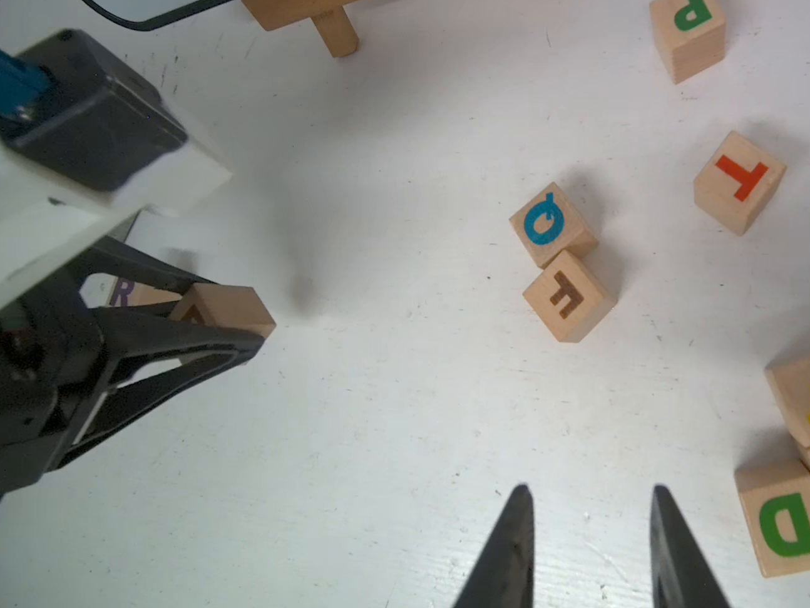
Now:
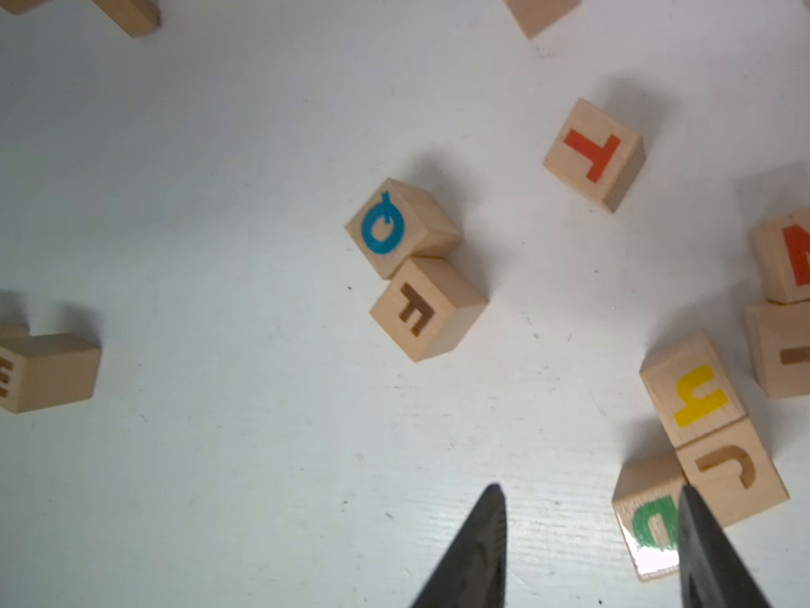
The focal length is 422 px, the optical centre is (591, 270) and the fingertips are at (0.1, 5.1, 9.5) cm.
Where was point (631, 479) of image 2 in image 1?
[749, 479]
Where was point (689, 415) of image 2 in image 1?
out of view
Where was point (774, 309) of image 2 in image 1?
out of view
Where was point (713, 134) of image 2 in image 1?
out of view
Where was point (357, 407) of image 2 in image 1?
[481, 386]
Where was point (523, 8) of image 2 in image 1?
[682, 58]
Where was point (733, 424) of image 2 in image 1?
out of view
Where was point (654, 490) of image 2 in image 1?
[783, 485]
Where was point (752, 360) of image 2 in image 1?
out of view
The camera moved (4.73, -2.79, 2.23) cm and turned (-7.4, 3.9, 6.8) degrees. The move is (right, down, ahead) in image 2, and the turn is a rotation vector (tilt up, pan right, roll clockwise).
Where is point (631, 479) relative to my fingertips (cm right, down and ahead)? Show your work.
Match in image 1: (749, 479)
Lens distortion: small
Without the rotation = (749, 479) rotated by (7.4, -3.9, -6.8) degrees = (729, 394)
Shift in x = 729 - 631 = 98 px
Pixels from centre = 729 - 591 = 138 px
Depth = (focal length × move right - pixels from centre × move ahead) / shift = (422 × 4.73 - 138 × 2.23) / 98 = (1996.06 - 307.74) / 98 = 1688.32 / 98 = 17.2 cm
Right of the camera ≈ 1.6 cm
Down from the camera ≈ 8.0 cm
Offset = (right, down, depth) - fingertips = (1.6, 8.0, 17.2) - (0.1, 5.1, 9.5) = (1.5, 2.9, 7.7) cm
Between the fingers? no
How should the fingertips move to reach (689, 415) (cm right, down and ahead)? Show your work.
Match in image 1: out of view, so can't triangulate
Depth ≈ 15.3 cm
Right of the camera ≈ 3.5 cm
Down from the camera ≈ 4.9 cm
Offset = (right, down, depth) - fingertips = (3.5, 4.9, 15.3) - (0.1, 5.1, 9.5) = (3.4, -0.2, 5.8) cm
Between the fingers? no
